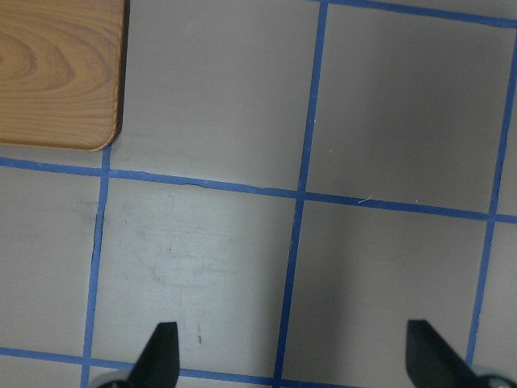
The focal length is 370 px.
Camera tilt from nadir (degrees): 3 degrees
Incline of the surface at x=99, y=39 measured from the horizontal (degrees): 0 degrees
